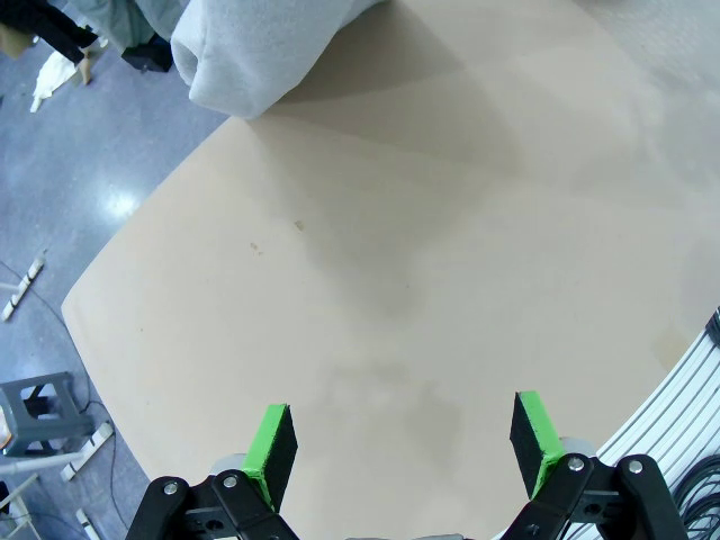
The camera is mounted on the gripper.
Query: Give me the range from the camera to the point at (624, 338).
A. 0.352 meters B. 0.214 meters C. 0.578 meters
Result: A. 0.352 meters
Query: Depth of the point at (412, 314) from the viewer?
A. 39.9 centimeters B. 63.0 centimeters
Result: A. 39.9 centimeters
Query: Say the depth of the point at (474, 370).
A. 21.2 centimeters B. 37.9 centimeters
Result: B. 37.9 centimeters
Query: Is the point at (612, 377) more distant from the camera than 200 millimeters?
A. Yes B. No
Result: A. Yes
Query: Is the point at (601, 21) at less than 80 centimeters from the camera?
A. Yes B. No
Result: A. Yes
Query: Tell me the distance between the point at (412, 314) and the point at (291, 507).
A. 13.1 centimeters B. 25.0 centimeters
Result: B. 25.0 centimeters
